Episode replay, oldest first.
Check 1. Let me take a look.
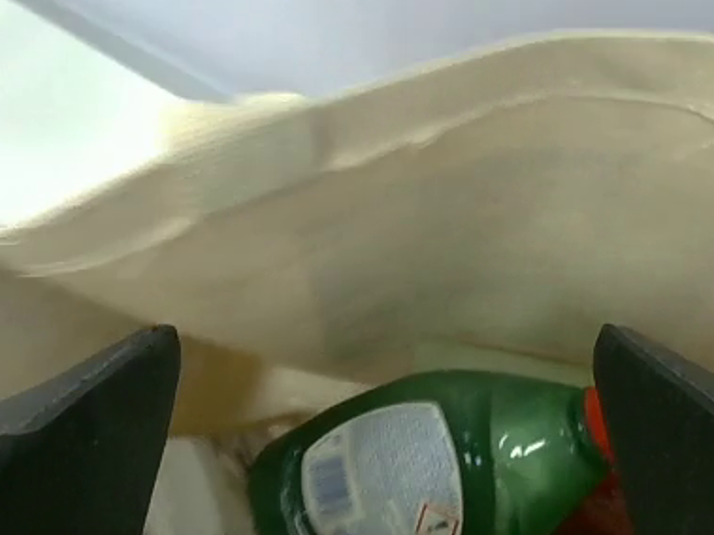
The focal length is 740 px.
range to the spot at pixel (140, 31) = 59.7 cm
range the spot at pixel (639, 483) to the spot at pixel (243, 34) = 44.4 cm
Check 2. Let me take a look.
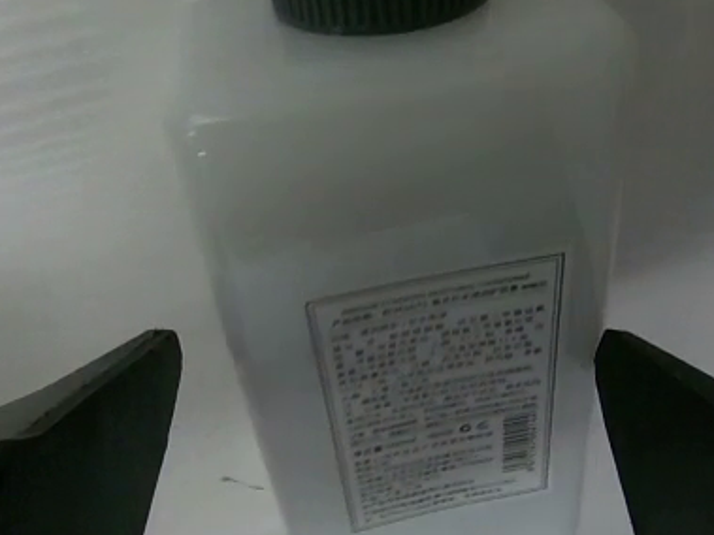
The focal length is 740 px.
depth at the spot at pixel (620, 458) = 13.1 cm
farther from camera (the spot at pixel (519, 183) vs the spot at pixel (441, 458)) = the spot at pixel (441, 458)
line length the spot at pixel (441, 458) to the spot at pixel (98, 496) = 7.5 cm
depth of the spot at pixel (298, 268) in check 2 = 12.2 cm
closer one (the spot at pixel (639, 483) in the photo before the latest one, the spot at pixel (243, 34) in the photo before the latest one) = the spot at pixel (639, 483) in the photo before the latest one
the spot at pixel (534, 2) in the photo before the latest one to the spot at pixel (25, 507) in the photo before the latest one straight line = 29.8 cm
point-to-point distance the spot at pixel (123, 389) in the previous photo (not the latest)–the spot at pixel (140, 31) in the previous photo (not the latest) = 53.5 cm
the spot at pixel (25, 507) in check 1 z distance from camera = 9.2 cm
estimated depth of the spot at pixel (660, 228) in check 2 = 19.0 cm
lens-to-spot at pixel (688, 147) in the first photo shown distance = 22.0 cm
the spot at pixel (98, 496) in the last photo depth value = 11.3 cm
